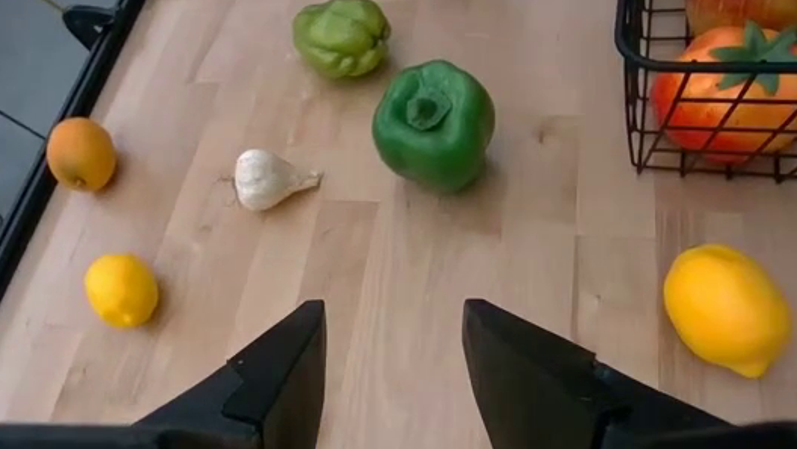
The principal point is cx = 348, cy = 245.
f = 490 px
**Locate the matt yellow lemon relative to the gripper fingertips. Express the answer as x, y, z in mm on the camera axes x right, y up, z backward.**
(179, -13, -132)

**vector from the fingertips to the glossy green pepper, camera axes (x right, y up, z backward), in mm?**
(42, 94, -196)

